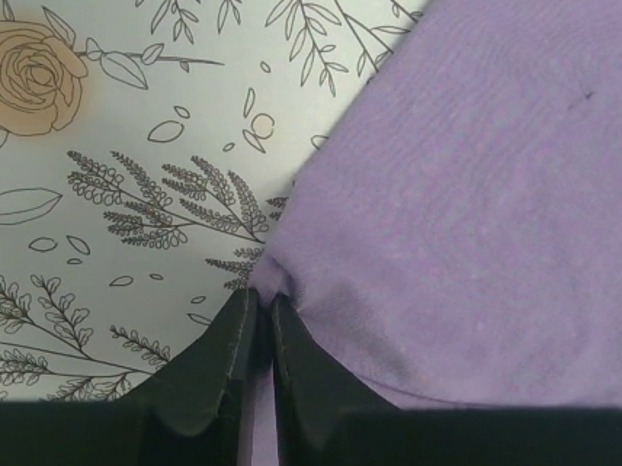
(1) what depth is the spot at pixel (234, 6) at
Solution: Roughly 0.130m.
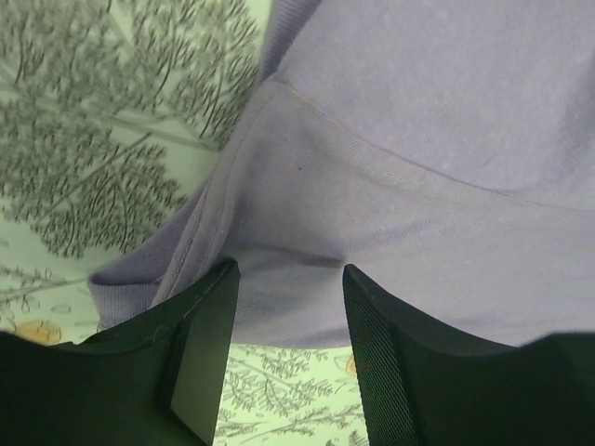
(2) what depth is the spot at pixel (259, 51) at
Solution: Roughly 0.105m.
